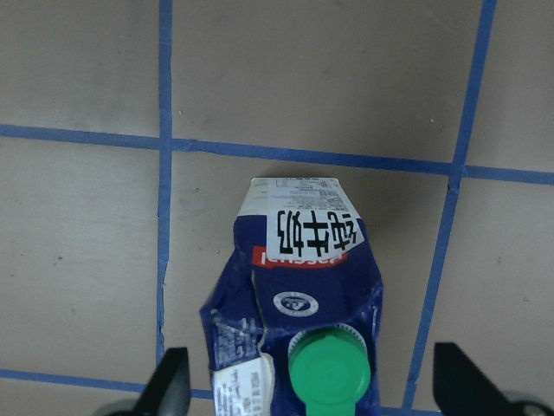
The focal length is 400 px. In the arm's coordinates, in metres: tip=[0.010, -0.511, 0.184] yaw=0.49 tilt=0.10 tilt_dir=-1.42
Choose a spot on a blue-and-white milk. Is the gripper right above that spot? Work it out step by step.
Blue-and-white milk: pixel (303, 251)
Where the gripper would land: (308, 353)
Offset right in the picture ≈ -0.001 m
Offset up in the picture ≈ 0.028 m
Picture right, in the arm's axes = (cos(yaw), sin(yaw)) = (cos(0.49), sin(0.49)) = (0.882, 0.471)
Picture up, in the arm's axes = (-sin(yaw), cos(yaw)) = (-0.471, 0.882)
Move = offset right * picture right + offset up * picture up = -0.001 * (0.882, 0.471) + 0.028 * (-0.471, 0.882) = (-0.014, 0.024) m
New position = tip + move = (0.010, -0.511) + (-0.014, 0.024) = (-0.004, -0.487) m
Distance to move = sqrt((-0.014)^2 + 0.024^2) = 0.028 m
Lined up (within 0.02 m)? 0.028 >= 0.02, so no
